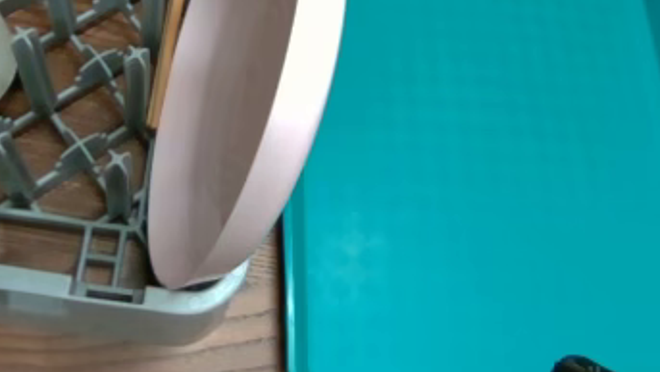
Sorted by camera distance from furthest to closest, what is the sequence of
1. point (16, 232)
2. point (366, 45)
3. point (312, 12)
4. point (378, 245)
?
point (366, 45)
point (378, 245)
point (16, 232)
point (312, 12)

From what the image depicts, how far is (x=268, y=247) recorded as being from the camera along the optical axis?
36.5cm

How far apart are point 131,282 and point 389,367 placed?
0.498 ft

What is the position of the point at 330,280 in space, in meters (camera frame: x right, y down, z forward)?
(-0.001, 0.054, 0.369)

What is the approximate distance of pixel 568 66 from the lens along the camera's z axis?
18.38 inches

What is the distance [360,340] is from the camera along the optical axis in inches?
14.32

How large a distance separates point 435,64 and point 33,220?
276 mm

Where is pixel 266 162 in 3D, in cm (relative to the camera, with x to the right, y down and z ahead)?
(-2.0, -0.7, 18.8)

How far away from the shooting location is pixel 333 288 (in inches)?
14.49

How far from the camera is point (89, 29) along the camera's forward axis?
36.8cm

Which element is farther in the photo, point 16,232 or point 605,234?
point 605,234

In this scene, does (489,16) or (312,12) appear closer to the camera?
(312,12)

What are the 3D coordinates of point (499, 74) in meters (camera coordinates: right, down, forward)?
(0.115, -0.078, 0.448)

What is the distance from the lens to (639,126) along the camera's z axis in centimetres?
46.8

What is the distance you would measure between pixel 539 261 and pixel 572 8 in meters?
0.199

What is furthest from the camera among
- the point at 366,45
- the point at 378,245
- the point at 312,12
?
the point at 366,45

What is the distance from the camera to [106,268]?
0.325 meters

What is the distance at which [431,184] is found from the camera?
0.407 meters

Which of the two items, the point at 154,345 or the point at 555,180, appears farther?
the point at 555,180

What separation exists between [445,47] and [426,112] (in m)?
0.055

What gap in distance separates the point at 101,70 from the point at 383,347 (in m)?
0.225

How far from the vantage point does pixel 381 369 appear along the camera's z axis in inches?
14.26

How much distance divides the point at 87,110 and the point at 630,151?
0.364m
